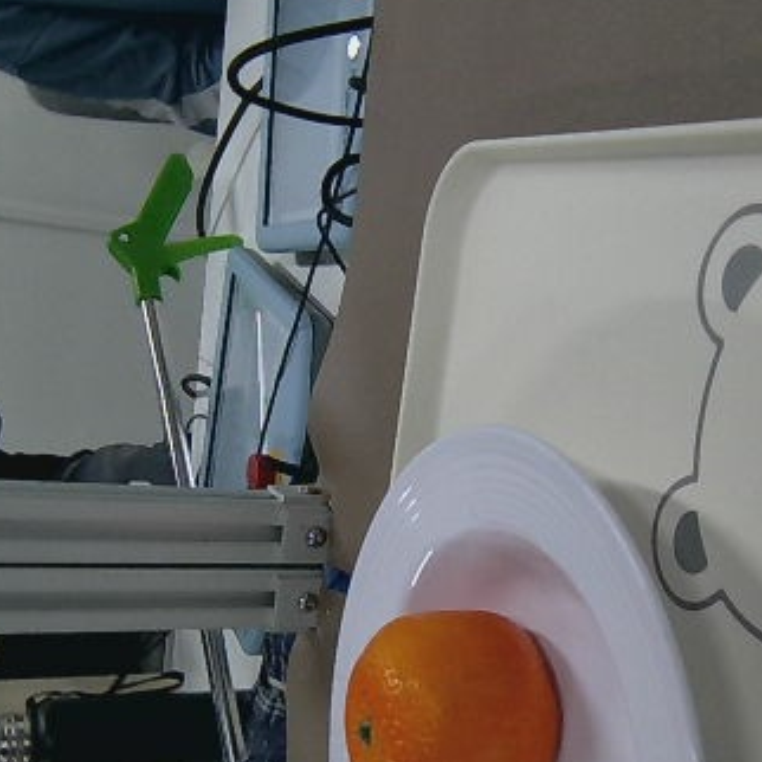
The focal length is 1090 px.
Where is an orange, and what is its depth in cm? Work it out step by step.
Position in the image: (453, 704)
Edge pixels: (344, 721), (559, 721)
Size in the image = 559 - 344 = 215 px
Real size ≈ 6.7 cm
Depth = focal length · real size / size in the image = 1090 · 6.7 / 215 = 34.0 cm
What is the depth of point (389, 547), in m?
0.38
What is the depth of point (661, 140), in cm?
29.3
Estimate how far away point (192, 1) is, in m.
1.34
